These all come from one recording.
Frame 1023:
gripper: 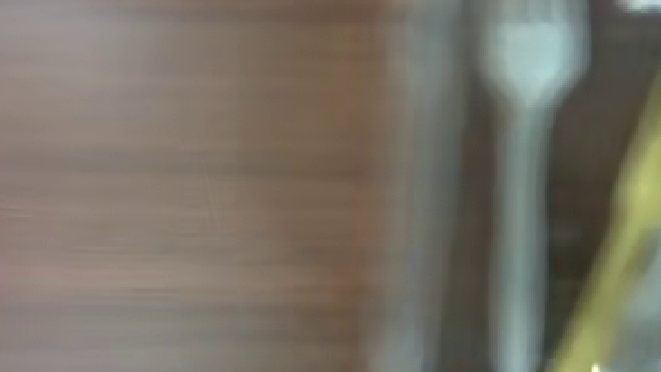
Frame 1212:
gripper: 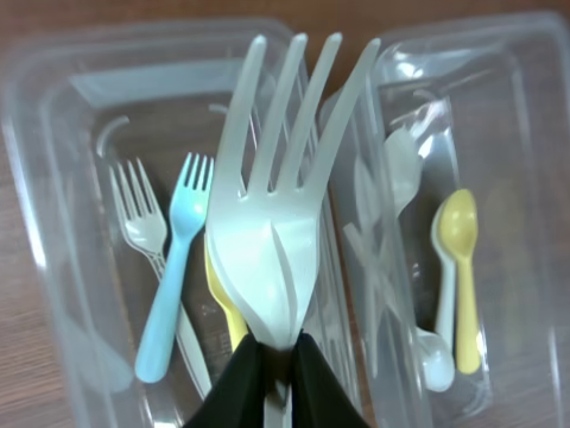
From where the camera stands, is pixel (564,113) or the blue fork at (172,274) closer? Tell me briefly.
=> The blue fork at (172,274) is closest.
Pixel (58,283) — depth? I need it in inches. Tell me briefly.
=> Looks like 10.0 inches.
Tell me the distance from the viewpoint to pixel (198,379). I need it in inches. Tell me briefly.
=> Maybe 11.0 inches.
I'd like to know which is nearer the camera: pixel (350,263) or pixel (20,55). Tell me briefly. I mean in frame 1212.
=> Pixel (20,55) is in front.
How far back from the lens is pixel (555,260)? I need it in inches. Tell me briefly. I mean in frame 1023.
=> It's roughly 8.5 inches from the lens.
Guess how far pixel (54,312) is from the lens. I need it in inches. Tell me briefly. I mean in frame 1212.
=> Roughly 10.0 inches.
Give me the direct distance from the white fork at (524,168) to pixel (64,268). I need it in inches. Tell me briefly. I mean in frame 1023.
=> Somewhere around 6.9 inches.
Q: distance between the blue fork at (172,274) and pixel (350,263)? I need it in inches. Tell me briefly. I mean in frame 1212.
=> 5.3 inches or so.
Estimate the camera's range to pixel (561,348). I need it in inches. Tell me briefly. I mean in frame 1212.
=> About 14.2 inches from the camera.
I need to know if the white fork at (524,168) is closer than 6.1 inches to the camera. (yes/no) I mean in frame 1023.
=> no
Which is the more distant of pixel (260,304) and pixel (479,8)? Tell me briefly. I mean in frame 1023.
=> I'd go with pixel (260,304).
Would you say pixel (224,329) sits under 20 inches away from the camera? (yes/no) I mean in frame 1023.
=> yes
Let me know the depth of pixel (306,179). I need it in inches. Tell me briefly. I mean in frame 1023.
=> It's about 8.5 inches away.
